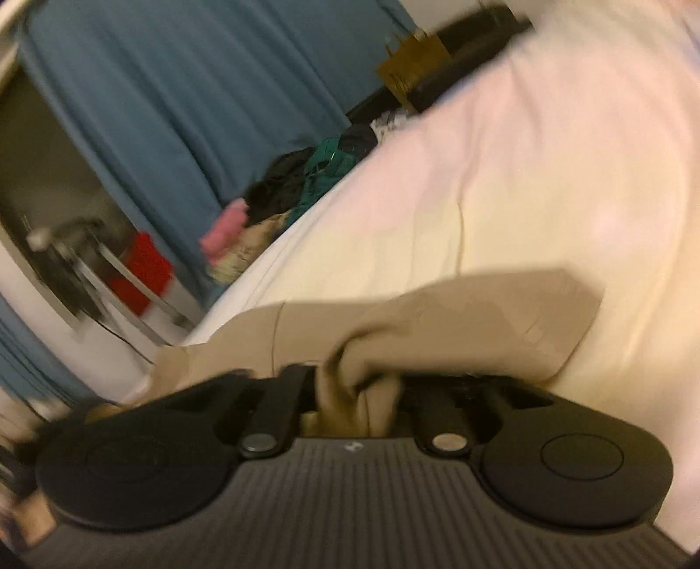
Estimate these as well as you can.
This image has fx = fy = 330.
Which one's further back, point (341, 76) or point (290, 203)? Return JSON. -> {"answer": "point (341, 76)"}
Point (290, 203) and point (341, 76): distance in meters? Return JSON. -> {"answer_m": 0.84}
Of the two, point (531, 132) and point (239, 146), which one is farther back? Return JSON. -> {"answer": "point (239, 146)"}
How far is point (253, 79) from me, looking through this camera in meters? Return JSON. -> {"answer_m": 1.23}
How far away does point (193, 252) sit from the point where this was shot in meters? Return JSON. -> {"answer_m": 1.23}
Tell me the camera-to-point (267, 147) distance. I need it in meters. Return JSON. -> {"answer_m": 1.29}
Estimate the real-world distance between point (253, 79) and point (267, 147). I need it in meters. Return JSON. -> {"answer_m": 0.35}
